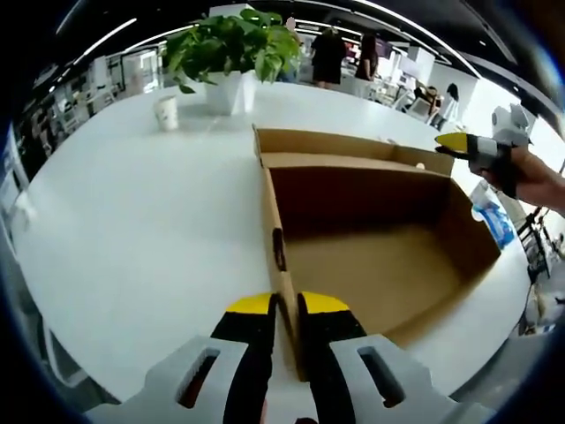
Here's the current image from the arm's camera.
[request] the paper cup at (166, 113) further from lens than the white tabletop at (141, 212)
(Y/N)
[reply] Y
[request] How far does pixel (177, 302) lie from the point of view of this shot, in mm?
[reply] 147 mm
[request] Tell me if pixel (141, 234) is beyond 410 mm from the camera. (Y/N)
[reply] N
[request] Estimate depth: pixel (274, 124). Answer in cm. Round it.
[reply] 42 cm
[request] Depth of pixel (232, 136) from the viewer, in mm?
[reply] 363 mm
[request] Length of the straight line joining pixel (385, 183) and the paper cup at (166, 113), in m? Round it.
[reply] 0.48 m
